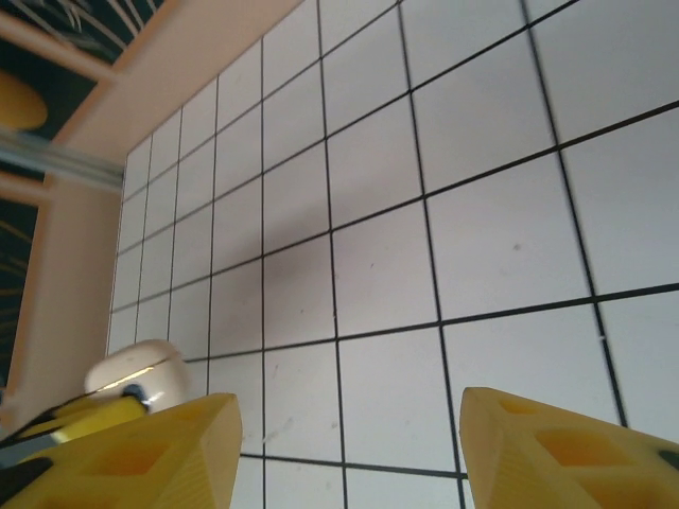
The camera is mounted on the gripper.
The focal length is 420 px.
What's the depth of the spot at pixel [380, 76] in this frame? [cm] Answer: 38.9 centimeters
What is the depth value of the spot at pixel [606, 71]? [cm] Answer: 25.9 centimeters
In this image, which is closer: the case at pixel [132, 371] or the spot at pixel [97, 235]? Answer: the case at pixel [132, 371]
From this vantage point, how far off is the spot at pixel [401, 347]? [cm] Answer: 32.0 centimeters
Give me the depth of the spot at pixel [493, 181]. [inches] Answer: 11.6 inches
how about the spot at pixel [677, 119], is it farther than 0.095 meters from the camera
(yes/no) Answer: yes
